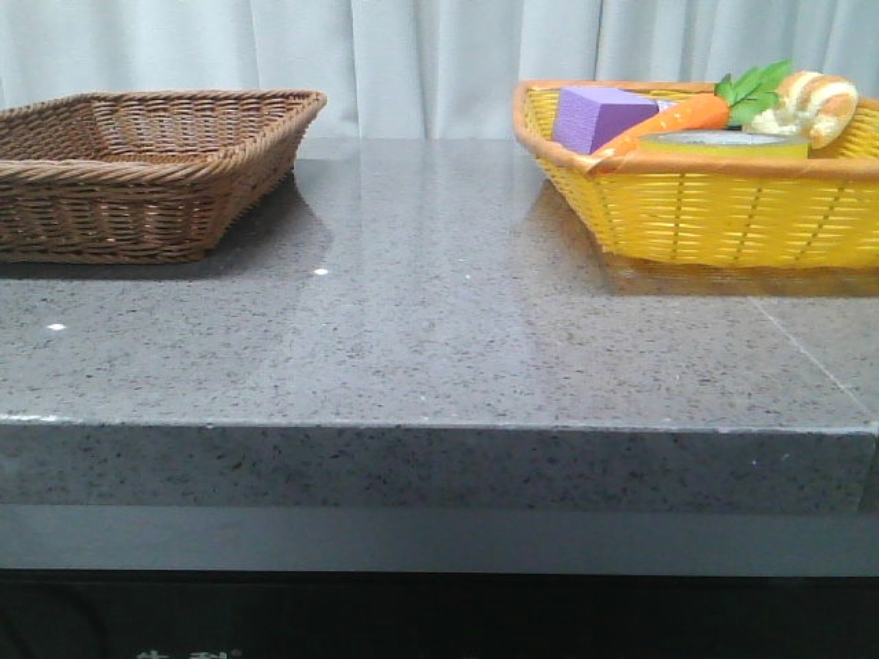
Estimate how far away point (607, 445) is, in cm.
25.2
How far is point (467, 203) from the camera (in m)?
0.871
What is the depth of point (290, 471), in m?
0.260
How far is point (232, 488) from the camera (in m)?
0.264
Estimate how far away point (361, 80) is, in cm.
81.0
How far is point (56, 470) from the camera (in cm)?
26.2
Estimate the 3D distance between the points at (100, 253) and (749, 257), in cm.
36.8
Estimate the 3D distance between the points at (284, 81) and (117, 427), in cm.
65.4
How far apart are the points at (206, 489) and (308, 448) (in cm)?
4.6
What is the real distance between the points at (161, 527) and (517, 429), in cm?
16.4
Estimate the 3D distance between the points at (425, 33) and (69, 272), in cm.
58.1
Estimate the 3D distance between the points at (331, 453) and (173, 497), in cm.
6.7
